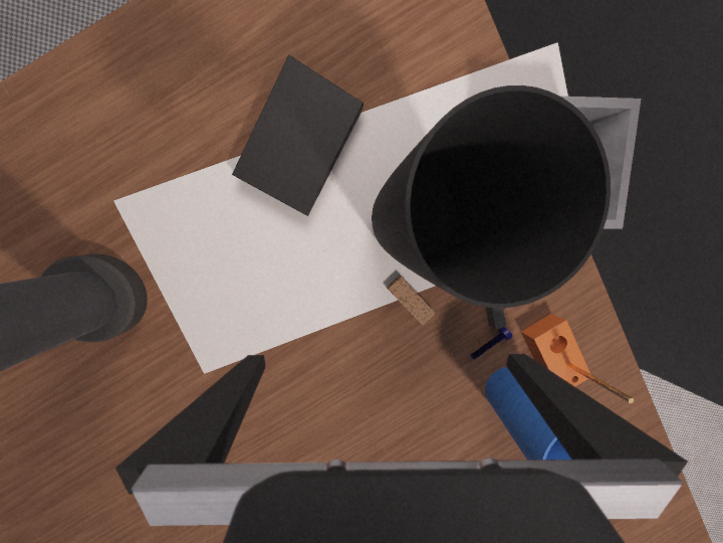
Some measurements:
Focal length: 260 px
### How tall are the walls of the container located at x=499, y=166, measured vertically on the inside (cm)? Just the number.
16.4

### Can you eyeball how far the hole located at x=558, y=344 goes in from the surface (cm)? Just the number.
0.9

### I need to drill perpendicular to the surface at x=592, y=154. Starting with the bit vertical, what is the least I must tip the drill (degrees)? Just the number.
90

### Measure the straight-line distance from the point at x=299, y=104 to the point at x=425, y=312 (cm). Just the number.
25.4

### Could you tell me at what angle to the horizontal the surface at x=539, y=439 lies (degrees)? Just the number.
83

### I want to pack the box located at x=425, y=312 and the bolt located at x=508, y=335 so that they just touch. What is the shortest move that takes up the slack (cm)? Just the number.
7.2

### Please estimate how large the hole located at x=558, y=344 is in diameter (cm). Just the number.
2.2

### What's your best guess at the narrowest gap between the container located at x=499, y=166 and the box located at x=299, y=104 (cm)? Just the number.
5.5

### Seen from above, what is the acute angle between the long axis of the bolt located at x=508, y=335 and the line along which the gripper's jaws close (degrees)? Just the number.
36

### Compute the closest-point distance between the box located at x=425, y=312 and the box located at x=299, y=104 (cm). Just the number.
11.9

